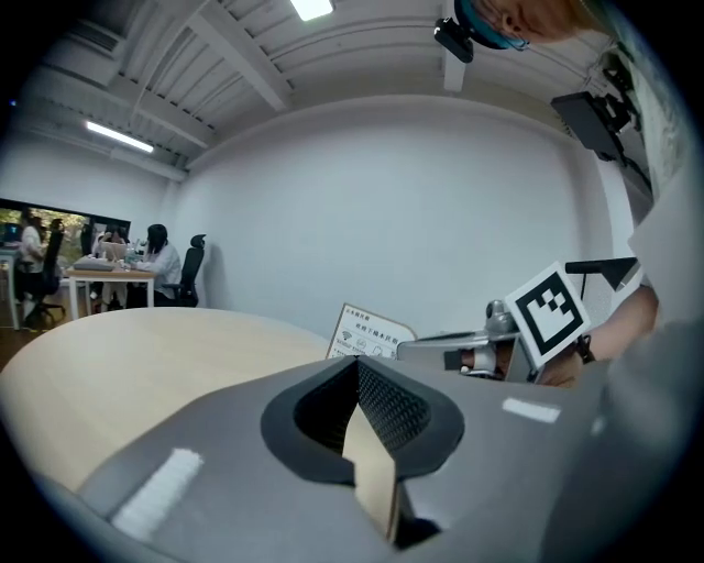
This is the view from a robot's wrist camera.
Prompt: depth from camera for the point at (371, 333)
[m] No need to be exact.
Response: approx. 0.21 meters

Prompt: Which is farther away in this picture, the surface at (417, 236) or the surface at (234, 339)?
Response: the surface at (417, 236)

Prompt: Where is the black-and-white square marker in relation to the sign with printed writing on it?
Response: The square marker is to the right of the sign.

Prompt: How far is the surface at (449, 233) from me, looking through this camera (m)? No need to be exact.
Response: approx. 0.97 meters

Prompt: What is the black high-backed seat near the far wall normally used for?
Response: Sitting on at a desk

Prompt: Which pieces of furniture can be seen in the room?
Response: Tables, desks and office chairs

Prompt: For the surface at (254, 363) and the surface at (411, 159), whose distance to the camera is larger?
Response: the surface at (411, 159)

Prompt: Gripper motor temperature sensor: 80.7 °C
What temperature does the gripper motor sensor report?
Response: The gripper motor sensor reports 80.7 °C.

